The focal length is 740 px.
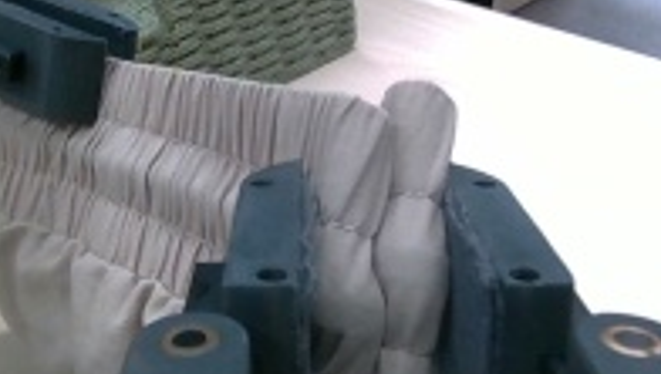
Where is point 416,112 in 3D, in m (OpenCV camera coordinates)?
(0.012, -0.010, 0.104)

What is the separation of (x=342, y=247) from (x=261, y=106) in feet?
0.127

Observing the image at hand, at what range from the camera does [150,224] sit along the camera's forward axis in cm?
15.2

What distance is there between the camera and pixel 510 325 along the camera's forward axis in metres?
0.076

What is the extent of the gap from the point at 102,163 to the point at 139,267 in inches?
1.17

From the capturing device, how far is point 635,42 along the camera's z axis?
1897 millimetres

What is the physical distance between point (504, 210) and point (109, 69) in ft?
0.392

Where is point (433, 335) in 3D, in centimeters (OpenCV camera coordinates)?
(1.3, 1.9, 9.4)

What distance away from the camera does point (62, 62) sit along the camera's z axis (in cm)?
17.2

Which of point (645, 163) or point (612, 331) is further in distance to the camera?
point (645, 163)

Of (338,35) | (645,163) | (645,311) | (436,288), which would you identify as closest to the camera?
(436,288)

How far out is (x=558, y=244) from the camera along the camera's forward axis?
1.163 feet

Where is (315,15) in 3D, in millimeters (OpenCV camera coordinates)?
(-11, -119, 506)

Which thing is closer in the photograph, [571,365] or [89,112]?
[571,365]

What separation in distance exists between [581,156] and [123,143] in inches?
12.05

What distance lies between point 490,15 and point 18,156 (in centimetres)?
44.9

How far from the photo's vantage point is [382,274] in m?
0.094

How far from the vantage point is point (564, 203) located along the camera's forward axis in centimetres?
37.7

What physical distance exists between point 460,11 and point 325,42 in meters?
0.122

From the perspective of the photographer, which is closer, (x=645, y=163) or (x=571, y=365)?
(x=571, y=365)

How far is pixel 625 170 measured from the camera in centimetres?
39.6

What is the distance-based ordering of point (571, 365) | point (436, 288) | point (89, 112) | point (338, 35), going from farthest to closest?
point (338, 35)
point (89, 112)
point (436, 288)
point (571, 365)

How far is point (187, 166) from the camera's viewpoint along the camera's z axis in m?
0.143
